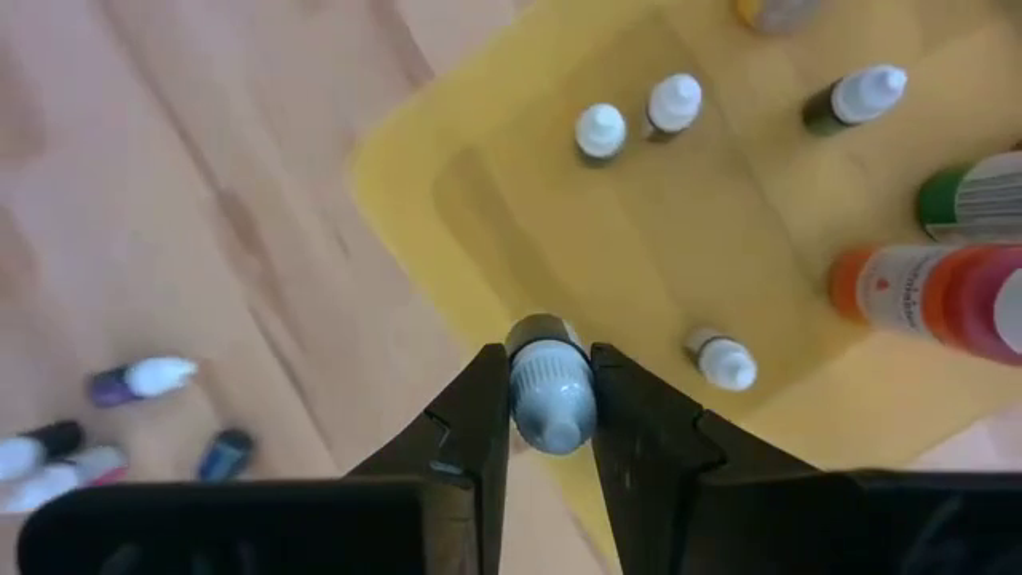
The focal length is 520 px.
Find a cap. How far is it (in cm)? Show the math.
Location: (725, 358)
Endpoints: (706, 344), (749, 387)
Size in the image = √((749 − 706)² + (387 − 344)²) = 61 px
Real size ≈ 2.2 cm
Distance from the camera = focal length × real size ÷ size in the image = 520 × 2.2 ÷ 61 = 18.8 cm
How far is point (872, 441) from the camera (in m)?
0.224
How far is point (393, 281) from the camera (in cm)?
24.1
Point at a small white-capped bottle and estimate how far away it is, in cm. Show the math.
Location: (673, 109)
Endpoints: (672, 136), (676, 73)
Size in the image = √((676 − 672)² + (136 − 73)²) = 63 px
Real size ≈ 2.4 cm
Distance from the camera = focal length × real size ÷ size in the image = 520 × 2.4 ÷ 63 = 19.8 cm
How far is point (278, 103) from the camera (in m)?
0.240
